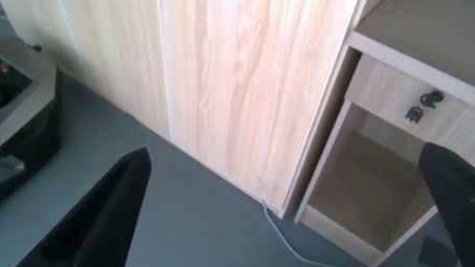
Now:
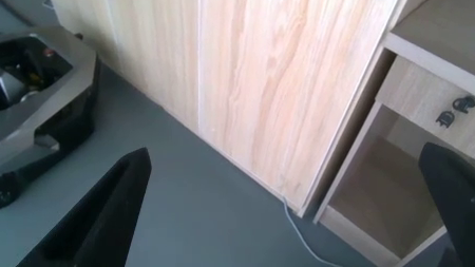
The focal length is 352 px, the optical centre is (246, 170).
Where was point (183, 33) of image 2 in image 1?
[145, 40]
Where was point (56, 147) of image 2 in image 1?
[21, 166]
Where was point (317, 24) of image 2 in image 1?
[280, 26]
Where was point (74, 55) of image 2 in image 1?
[32, 68]
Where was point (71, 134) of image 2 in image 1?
[35, 152]
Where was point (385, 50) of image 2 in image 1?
[350, 48]
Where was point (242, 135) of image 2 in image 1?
[215, 140]
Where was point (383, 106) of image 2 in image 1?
[353, 104]
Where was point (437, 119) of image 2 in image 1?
[406, 115]
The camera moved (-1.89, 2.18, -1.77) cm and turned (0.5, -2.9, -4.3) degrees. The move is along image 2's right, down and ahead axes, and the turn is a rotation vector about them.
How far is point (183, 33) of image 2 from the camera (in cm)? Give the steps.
Match in image 1: (145, 40)
Lens distortion: small
With the camera's turn undone = (145, 40) rotated by (-0.5, 2.9, 4.3) degrees = (174, 39)
Parallax in x = 174 − 183 = -9 px, too small to triangulate
Depth ≈ 94.7 cm
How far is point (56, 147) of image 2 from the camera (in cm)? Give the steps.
Match in image 1: (21, 166)
Lens distortion: small
With the camera's turn undone = (21, 166) rotated by (-0.5, 2.9, 4.3) degrees = (46, 153)
Parallax in x = 46 − 56 = -10 px
Pixels from centre = 46 − 246 = -200 px
Depth = (focal length × move right − pixels from centre × move ahead) ÷ parallax = (352 × (-1.89) − (-200) × (-1.77)) ÷ (-10) = (-665.28 − 354) ÷ (-10) = -1019.28 ÷ (-10) = 101.9 cm
